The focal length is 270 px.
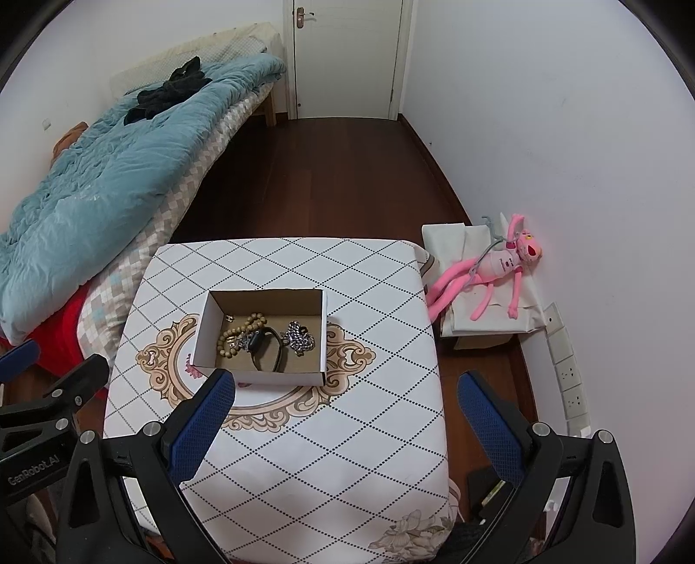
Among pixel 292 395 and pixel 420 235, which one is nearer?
pixel 292 395

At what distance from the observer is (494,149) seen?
806 mm

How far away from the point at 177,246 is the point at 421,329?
51.8 centimetres

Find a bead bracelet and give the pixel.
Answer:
(237,336)

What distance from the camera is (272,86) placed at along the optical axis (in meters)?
1.335

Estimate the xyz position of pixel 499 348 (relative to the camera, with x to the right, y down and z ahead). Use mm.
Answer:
(565, 198, 857)

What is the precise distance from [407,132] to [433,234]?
1441 millimetres

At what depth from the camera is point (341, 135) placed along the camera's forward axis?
1718mm

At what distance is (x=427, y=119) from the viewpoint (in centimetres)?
139.9

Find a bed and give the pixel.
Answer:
(109, 174)

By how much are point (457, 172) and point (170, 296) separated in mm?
1306

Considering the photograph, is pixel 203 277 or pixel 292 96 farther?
pixel 292 96

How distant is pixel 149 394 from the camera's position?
1.072ft

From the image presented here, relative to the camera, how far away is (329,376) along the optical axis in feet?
1.215

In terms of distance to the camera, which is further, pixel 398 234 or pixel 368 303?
pixel 398 234

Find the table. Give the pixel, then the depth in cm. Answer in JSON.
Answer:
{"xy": [304, 456], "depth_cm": 30.6}

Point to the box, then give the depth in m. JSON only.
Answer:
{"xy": [261, 376], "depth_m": 0.321}

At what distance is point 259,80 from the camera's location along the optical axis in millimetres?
1119

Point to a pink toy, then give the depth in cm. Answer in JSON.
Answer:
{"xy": [495, 271], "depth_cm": 74.0}

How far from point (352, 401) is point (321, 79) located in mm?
2218

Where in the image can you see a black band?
(267,354)

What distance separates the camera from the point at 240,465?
0.952ft

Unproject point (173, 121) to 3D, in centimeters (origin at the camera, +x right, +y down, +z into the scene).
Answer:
(-59.8, -60.1, 63.6)
